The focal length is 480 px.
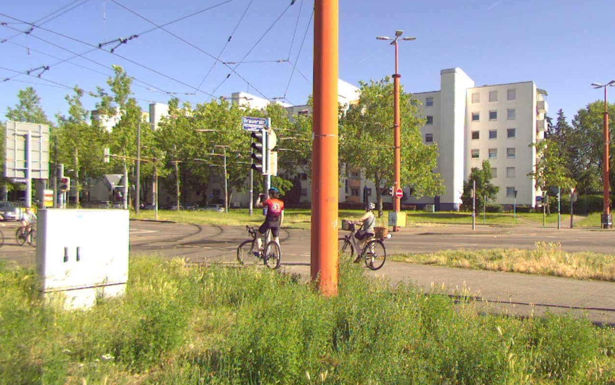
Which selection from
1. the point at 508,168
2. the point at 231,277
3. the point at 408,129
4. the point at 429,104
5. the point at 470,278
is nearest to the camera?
the point at 231,277

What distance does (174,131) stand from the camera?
60.4 m

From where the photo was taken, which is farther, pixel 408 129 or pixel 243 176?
pixel 243 176

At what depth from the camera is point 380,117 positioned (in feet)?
175

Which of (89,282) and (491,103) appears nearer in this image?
(89,282)

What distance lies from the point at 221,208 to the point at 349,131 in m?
17.1

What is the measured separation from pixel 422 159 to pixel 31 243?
50862mm

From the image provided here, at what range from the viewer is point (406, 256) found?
43.9 feet

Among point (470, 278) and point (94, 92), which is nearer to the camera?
point (470, 278)

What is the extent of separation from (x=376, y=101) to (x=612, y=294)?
50685 mm

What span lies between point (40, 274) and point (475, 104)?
72178 mm

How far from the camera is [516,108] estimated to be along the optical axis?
67.9 meters

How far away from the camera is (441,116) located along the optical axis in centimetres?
6983

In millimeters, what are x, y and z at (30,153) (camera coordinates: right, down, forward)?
(-17131, -2346, 31523)

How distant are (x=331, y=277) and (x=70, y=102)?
52472 millimetres

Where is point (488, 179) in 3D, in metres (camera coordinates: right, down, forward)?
(27.37, -1.94, 69.78)

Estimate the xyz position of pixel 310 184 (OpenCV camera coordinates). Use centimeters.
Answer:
(6, -12, 768)

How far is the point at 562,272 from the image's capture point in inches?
408

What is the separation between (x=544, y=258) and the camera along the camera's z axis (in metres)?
11.1

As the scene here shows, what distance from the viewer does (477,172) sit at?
58213mm

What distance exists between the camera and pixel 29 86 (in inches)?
2325

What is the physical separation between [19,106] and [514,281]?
201ft

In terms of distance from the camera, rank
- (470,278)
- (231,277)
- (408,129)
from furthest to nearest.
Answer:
(408,129) > (470,278) > (231,277)
